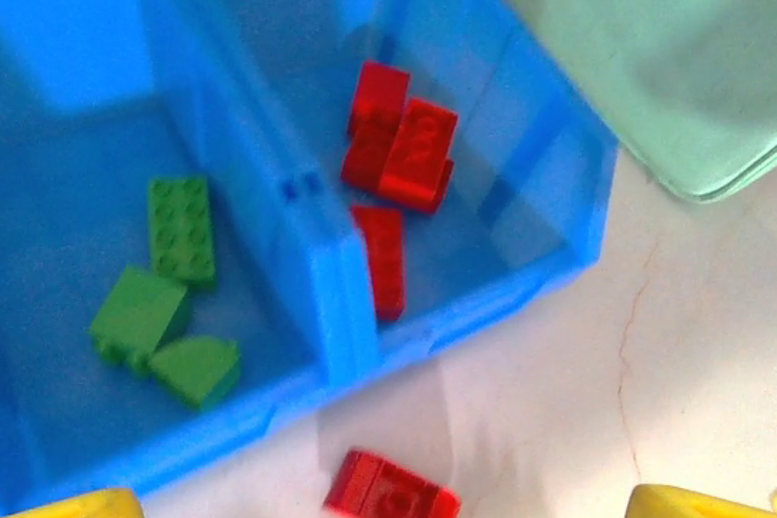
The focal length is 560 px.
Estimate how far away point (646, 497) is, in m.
0.087
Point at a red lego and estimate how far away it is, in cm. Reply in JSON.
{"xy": [394, 501], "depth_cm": 26.5}
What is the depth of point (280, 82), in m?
0.369
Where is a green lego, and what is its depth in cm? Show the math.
Location: (181, 250)
Edges: (149, 234), (211, 232)
Size in pixels = sqrt((211 - 149)**2 + (234 - 232)**2) = 62 px
Actual size ~ 3.1 cm
Depth = focal length * actual size / size in pixels = 560 * 3.1 / 62 = 28.0 cm
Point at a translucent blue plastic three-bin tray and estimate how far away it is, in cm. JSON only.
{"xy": [74, 83], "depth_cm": 30.7}
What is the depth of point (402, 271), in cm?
31.6
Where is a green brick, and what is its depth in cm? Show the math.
Location: (197, 366)
Edges: (177, 341), (228, 391)
Size in pixels = sqrt((228 - 177)**2 + (391 - 341)**2) = 71 px
Actual size ~ 3.3 cm
Depth = focal length * actual size / size in pixels = 560 * 3.3 / 71 = 26.0 cm
